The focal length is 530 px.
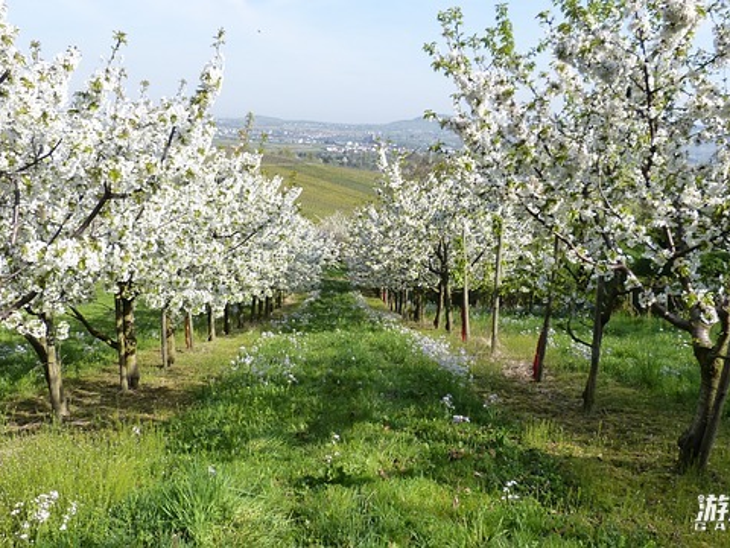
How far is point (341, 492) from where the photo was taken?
648 cm

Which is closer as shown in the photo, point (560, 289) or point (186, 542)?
point (186, 542)

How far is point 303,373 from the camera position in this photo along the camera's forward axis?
12.5m

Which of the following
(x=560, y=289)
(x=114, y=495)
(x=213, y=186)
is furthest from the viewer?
(x=213, y=186)

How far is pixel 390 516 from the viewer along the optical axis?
5.99m

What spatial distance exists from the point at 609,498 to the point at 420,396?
456 cm

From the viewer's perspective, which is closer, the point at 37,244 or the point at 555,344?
the point at 37,244

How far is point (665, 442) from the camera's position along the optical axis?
30.3 feet

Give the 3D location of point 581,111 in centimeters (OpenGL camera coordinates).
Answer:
(394, 295, -970)

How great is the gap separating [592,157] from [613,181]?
3.27ft

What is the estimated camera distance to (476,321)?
1054 inches

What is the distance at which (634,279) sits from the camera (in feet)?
25.5

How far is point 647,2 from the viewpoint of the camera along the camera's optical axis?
7754 mm

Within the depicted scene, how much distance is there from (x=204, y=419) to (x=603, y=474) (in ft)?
21.7

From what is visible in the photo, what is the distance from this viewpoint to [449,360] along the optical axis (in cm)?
1429

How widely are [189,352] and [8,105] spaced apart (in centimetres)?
1263

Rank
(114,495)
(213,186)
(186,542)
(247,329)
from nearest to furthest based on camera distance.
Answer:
1. (186,542)
2. (114,495)
3. (213,186)
4. (247,329)

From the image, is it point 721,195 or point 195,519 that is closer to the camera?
point 195,519

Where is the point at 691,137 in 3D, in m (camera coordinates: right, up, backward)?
(4.87, 2.03, -7.98)

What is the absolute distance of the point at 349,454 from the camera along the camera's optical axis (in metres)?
7.79

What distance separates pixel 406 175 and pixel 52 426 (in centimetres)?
2109

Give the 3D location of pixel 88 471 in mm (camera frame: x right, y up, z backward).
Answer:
(-3485, -2486, -6611)

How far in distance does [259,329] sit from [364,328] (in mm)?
6739
